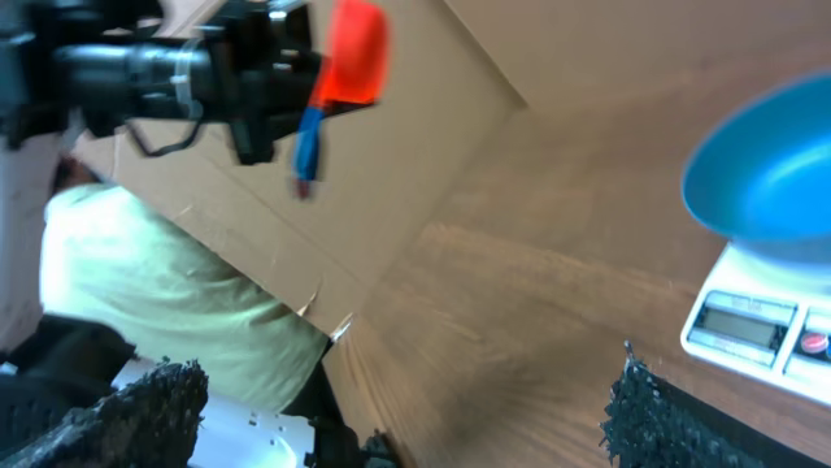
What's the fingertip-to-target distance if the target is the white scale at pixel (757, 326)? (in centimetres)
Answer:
37.0
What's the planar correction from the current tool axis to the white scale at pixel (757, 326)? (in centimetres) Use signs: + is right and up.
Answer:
[27.6, -13.8]
